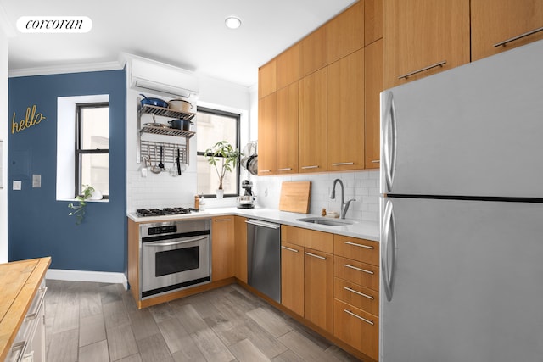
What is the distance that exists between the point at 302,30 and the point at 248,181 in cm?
201

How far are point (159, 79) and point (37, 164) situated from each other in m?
1.92

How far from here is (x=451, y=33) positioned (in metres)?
1.23

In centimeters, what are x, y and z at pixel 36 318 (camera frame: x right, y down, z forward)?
(-105, 61, 114)

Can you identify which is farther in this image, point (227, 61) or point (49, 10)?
point (227, 61)

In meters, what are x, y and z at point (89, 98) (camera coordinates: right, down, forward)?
(-2.39, -1.08, 3.36)

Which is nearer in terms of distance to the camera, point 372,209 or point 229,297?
point 372,209

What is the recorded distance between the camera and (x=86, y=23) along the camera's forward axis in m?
2.22

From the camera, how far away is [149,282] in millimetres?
2570

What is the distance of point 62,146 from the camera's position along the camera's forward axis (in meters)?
3.33

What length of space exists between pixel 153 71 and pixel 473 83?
123 inches

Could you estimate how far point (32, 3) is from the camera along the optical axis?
2111 mm

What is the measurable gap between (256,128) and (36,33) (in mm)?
2617

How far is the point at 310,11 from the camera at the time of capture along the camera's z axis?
2250 mm

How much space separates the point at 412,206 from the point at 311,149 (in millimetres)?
1429

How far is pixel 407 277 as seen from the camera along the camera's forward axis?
120 centimetres

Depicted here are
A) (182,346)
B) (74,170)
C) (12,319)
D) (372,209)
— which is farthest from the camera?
(74,170)

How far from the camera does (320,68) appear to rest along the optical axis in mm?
2445

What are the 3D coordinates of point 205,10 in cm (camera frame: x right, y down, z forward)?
(-57, -148, 222)

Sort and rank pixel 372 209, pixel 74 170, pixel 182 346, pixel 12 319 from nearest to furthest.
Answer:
pixel 12 319 < pixel 182 346 < pixel 372 209 < pixel 74 170

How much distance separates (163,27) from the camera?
247 cm

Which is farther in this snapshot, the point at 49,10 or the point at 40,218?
the point at 40,218

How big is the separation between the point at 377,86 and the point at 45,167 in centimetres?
393
